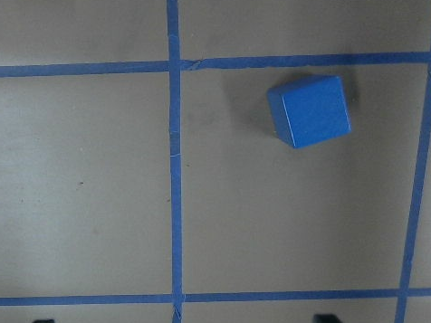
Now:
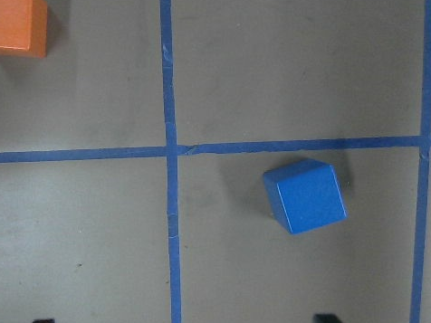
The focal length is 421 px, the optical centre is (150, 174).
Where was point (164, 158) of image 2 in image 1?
[166, 73]
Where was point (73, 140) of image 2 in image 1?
[73, 54]
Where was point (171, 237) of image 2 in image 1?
[173, 155]
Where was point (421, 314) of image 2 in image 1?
[417, 233]
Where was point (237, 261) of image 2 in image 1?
[238, 179]
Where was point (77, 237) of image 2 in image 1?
[78, 155]
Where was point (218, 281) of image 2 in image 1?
[219, 200]
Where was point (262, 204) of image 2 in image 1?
[265, 121]
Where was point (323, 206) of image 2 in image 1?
[328, 119]
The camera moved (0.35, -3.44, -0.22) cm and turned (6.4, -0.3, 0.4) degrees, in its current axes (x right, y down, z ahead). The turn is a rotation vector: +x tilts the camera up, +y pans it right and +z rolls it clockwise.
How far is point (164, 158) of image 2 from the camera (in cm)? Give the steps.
Match in image 1: (166, 73)
Lens distortion: small
Without the rotation = (166, 73) rotated by (-6.4, 0.3, -0.4) degrees = (167, 122)
Disparity in y = 122 − 158 = -36 px
Pixels from centre = 122 − 174 = -52 px
Depth = (focal length × move down − pixels from centre × move ahead) / disparity = (421 × (-3.44) − (-52) × (-0.22)) / (-36) = (-1448.24 − 11.44) / (-36) = -1459.68 / (-36) = 40.5 cm
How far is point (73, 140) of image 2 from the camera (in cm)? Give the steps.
Match in image 1: (73, 54)
Lens distortion: small
Without the rotation = (73, 54) rotated by (-6.4, 0.3, -0.4) degrees = (77, 104)
Disparity in y = 104 − 140 = -36 px
Pixels from centre = 104 − 174 = -70 px
Depth = (focal length × move down − pixels from centre × move ahead) / disparity = (421 × (-3.44) − (-70) × (-0.22)) / (-36) = (-1448.24 − 15.4) / (-36) = -1463.64 / (-36) = 40.7 cm
